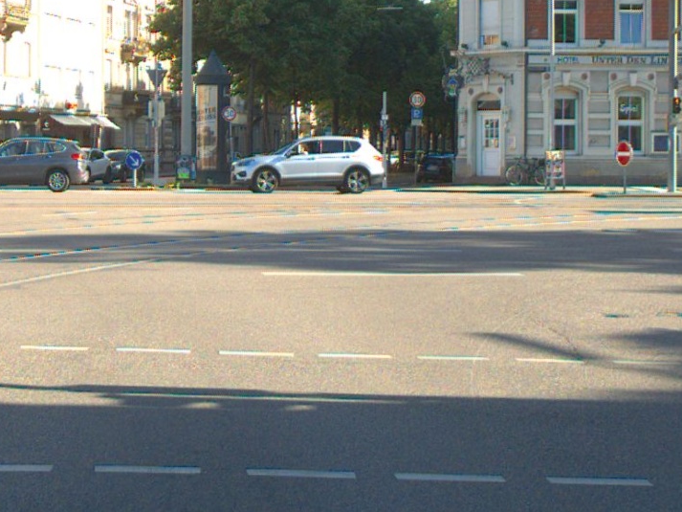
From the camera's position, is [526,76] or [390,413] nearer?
[390,413]

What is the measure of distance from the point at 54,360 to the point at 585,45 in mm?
50277

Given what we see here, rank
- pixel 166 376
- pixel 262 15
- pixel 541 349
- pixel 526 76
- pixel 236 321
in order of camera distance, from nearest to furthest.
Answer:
pixel 166 376 → pixel 541 349 → pixel 236 321 → pixel 526 76 → pixel 262 15

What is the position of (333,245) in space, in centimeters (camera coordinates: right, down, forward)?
(-11, -14, 2084)

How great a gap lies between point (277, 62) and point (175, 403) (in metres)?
60.3

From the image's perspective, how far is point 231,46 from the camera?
6995cm

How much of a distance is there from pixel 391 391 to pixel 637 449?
1965 mm

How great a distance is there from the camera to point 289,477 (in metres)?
6.96

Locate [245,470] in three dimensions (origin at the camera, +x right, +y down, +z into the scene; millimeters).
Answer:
(-446, 942, 7216)

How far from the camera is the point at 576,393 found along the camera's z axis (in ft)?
31.6

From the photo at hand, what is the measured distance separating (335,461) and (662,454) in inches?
68.0

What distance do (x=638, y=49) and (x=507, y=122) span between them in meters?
5.51

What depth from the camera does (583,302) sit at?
47.9 ft

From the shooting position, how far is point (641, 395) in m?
9.60

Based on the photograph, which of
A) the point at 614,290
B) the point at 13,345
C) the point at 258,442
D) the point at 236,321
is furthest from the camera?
the point at 614,290

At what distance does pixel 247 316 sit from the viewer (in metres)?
13.0

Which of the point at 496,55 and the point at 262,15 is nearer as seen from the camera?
the point at 496,55

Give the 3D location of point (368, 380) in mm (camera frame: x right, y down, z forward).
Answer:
(168, 737, 9786)

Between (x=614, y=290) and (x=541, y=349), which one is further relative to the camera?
(x=614, y=290)

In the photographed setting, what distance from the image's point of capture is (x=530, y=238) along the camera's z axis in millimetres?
22800

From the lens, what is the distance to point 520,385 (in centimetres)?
989

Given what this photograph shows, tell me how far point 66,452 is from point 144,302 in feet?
20.6

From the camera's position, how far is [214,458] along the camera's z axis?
7350mm
